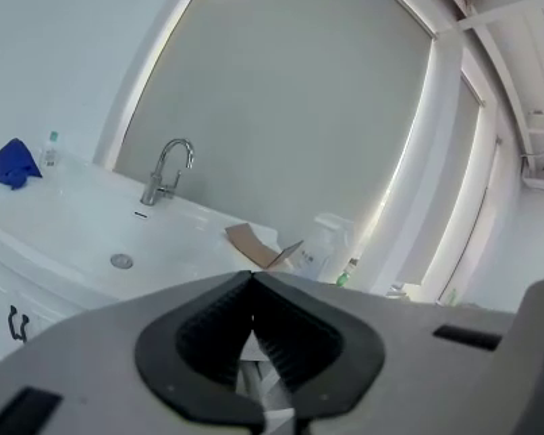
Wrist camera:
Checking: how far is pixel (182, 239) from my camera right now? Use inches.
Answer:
24.7 in
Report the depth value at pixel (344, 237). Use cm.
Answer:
43.1 cm
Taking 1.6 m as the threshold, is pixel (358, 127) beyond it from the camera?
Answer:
no
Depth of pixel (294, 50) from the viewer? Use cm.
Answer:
80.2 cm
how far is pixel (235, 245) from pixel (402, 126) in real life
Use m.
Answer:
1.343 m
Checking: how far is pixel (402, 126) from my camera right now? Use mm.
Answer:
1195 mm
